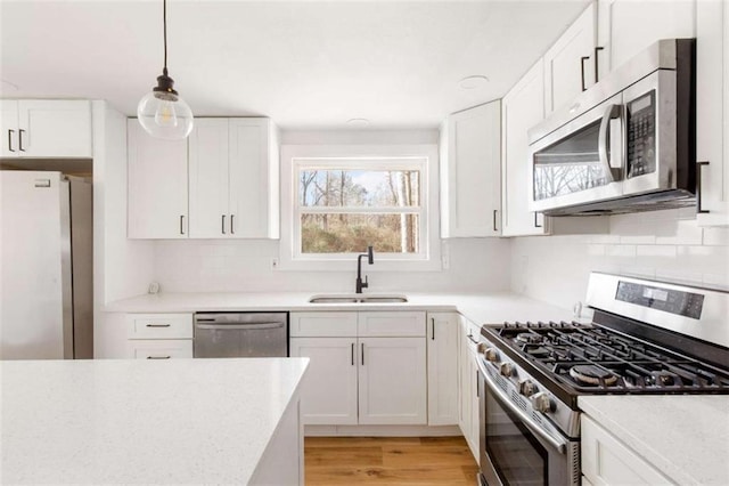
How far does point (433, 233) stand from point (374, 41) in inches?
66.2

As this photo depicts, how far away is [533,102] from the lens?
1972 mm

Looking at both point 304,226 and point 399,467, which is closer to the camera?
point 399,467

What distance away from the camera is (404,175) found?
321cm

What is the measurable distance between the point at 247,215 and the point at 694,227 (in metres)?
2.55

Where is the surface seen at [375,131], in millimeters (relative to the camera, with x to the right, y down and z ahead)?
(92, -941, 3111)

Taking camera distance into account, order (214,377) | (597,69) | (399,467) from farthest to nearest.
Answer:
(399,467) → (597,69) → (214,377)

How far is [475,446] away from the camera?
6.73ft

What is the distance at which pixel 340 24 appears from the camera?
1.61m

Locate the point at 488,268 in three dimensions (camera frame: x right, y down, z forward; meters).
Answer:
(1.03, 0.21, 3.06)

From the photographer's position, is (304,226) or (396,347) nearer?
(396,347)

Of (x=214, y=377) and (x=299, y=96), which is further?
(x=299, y=96)

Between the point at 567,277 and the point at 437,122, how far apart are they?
1.51 meters

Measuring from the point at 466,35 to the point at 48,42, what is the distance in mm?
1998

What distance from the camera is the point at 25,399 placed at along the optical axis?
3.22ft

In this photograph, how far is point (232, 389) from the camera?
3.44 ft

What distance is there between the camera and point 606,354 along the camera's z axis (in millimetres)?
1276

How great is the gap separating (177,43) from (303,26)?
0.64 m

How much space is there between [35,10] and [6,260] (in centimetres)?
155

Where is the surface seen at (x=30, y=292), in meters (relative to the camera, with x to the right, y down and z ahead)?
(-2.07, 0.31, 2.28)

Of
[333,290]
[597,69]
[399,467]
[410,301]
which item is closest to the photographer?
[597,69]

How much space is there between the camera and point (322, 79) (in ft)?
7.02

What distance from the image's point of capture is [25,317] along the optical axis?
2.29 meters
